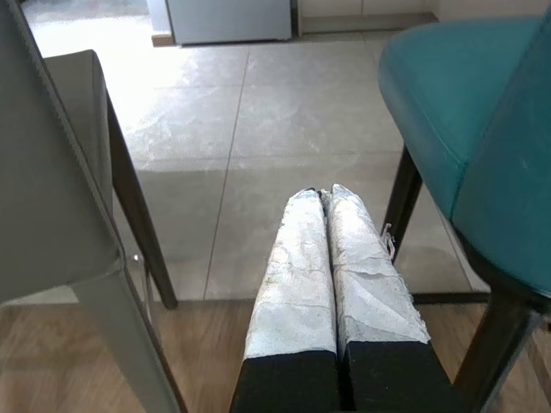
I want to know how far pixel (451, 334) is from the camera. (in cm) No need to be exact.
87cm
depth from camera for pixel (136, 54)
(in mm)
2277mm
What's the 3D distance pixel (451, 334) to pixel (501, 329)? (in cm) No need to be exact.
58cm
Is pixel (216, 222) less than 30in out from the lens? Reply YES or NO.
NO
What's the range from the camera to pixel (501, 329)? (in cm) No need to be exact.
35cm
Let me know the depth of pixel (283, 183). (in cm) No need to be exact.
132cm
